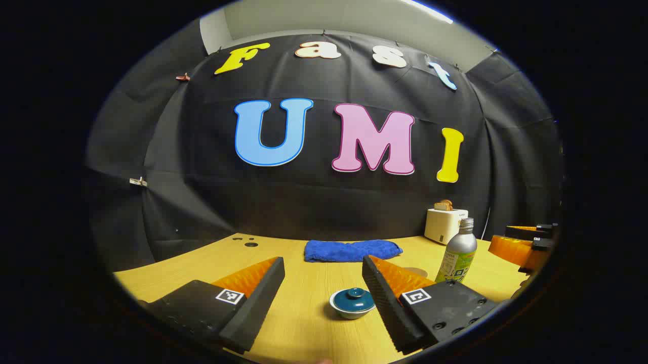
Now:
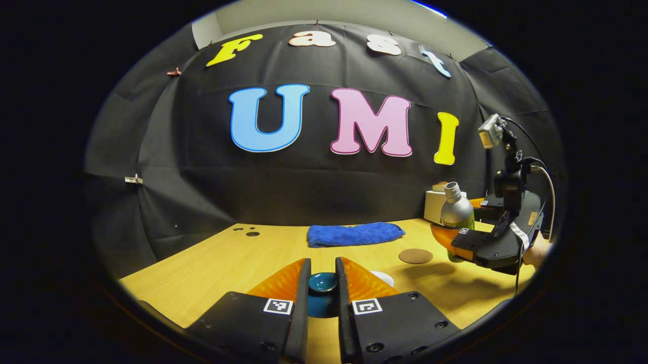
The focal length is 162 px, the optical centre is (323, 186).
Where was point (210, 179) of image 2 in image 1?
[212, 188]
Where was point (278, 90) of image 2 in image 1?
[282, 103]
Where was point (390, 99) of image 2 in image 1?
[394, 115]
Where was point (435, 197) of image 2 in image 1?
[437, 215]
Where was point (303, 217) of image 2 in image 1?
[302, 231]
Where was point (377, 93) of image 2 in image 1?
[381, 108]
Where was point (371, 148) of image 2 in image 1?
[373, 166]
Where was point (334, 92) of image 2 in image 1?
[337, 107]
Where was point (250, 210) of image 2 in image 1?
[250, 221]
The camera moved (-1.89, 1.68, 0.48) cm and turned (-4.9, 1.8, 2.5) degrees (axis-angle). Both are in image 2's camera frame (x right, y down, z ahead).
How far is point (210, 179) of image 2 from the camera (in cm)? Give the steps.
Same point in image 1: (212, 188)
Lens distortion: too large to triangulate
Depth ≈ 56.2 cm
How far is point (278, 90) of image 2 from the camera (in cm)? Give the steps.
Same point in image 1: (282, 103)
Lens distortion: too large to triangulate
Depth ≈ 53.7 cm
